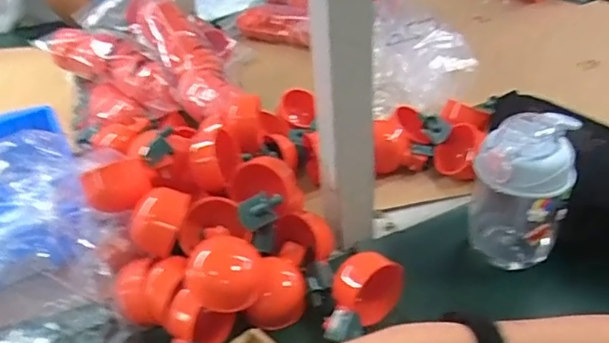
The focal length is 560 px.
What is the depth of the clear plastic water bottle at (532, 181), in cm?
54.2
